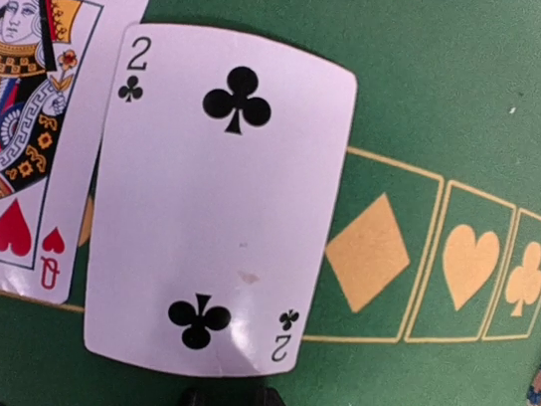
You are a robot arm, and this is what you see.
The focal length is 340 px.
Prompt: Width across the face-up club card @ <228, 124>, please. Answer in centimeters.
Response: 5.8

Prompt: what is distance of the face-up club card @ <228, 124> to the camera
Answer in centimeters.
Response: 7.4

